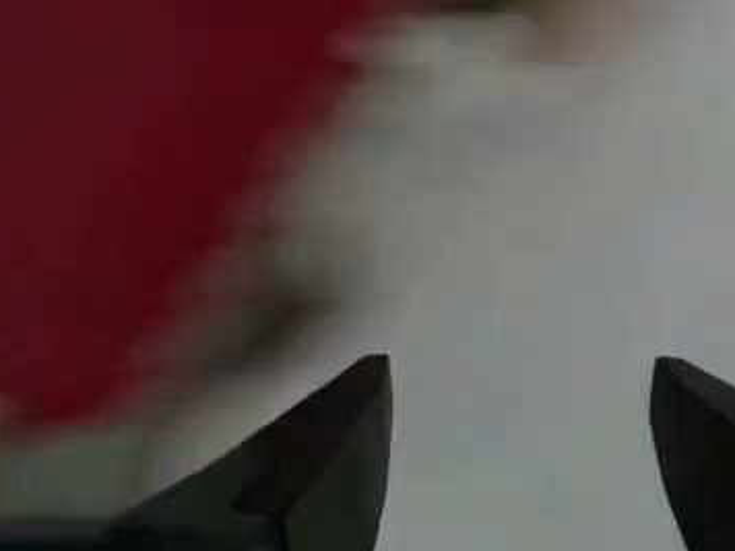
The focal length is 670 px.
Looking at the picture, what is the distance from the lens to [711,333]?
23.9cm

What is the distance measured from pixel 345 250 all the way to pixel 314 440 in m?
0.236

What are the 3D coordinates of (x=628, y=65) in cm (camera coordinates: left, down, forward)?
(-12.4, -10.0, 30.1)

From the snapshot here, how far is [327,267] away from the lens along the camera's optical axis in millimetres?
308

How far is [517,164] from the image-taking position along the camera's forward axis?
11.79 inches

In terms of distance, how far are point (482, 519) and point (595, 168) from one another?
156 millimetres

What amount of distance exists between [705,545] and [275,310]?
0.785 feet

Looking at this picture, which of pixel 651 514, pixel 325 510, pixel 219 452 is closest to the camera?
pixel 325 510

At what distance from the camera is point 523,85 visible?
1.039 ft

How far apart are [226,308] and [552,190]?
15.2 cm

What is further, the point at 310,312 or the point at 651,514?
the point at 310,312

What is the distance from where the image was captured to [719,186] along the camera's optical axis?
0.262m

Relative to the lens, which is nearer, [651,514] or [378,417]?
[378,417]

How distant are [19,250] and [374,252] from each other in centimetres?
13.8

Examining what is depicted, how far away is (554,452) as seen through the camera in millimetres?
243

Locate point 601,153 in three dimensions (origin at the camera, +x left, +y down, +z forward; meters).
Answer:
(-0.105, -0.055, 0.287)

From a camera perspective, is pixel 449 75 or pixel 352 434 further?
pixel 449 75

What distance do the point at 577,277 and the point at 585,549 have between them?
4.14 inches

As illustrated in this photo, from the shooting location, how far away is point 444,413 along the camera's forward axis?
263 millimetres

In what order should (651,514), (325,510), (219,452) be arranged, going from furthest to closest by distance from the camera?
1. (219,452)
2. (651,514)
3. (325,510)

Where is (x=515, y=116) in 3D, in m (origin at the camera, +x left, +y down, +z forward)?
(-0.070, -0.076, 0.311)

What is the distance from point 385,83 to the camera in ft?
1.120

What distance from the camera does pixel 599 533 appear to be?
0.226m
